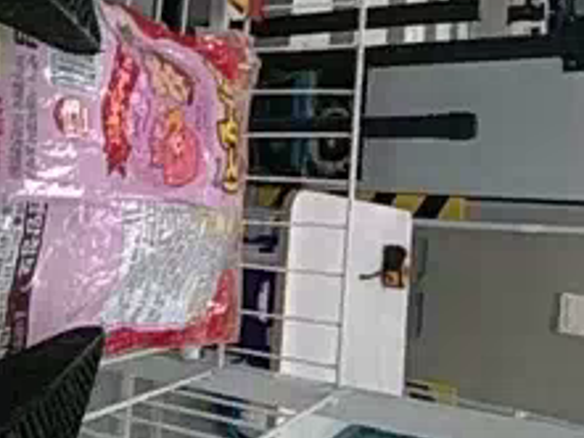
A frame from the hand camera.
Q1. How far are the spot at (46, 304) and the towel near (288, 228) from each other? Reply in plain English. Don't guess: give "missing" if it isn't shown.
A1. missing

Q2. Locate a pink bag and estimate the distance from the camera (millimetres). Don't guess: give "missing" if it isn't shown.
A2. (70, 191), 204 millimetres

